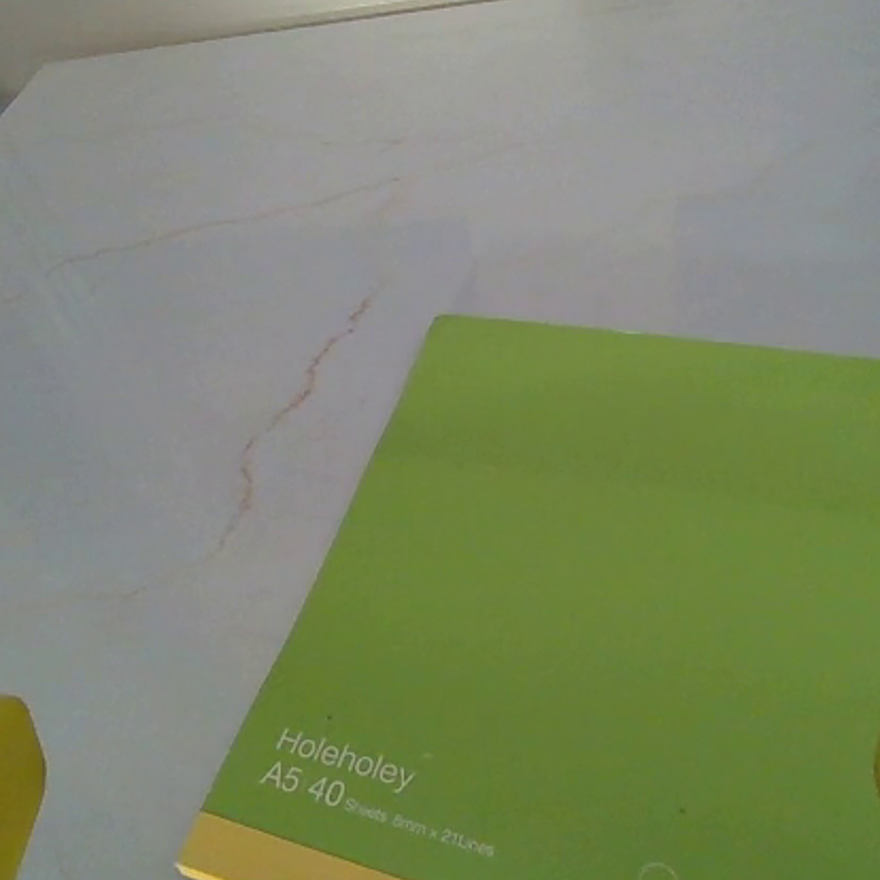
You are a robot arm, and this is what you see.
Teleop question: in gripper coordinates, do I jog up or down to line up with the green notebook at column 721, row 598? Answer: Down.
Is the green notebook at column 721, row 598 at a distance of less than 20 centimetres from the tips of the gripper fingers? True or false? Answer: True.
